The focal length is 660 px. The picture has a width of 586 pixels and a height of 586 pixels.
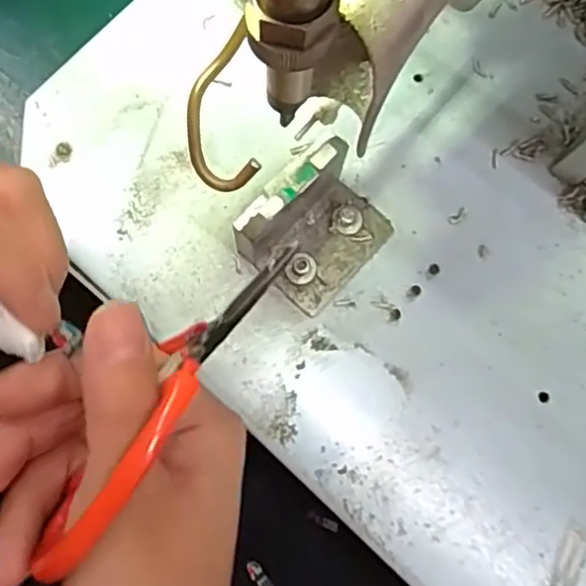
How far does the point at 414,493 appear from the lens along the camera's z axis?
252mm

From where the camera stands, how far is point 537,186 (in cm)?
27.5

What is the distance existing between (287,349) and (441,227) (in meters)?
0.08

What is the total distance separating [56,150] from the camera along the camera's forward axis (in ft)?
0.88

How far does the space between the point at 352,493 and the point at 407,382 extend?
0.04 meters

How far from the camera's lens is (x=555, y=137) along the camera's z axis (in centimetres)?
27.8

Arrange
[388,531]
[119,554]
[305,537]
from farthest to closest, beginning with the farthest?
[305,537]
[388,531]
[119,554]

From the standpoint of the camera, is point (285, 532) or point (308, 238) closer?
point (308, 238)

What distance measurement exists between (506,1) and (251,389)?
8.01 inches

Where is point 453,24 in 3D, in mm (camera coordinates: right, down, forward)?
(72, -120, 286)

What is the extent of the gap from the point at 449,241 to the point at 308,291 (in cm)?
6.1

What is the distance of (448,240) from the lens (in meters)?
0.27

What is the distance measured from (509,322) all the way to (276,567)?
25.3cm

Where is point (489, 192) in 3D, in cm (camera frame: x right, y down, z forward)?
(8.0, -4.2, 27.3)

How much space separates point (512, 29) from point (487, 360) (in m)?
0.15

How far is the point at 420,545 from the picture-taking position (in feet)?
0.81

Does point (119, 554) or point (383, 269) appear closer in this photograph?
point (119, 554)

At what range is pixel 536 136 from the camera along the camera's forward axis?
277 millimetres

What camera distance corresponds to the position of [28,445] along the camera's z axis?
19.4 centimetres

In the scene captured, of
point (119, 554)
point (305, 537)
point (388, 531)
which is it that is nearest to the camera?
point (119, 554)

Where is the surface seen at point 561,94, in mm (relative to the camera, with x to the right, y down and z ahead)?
(114, -85, 280)

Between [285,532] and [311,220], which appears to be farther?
[285,532]

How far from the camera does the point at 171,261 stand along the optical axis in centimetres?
26.3
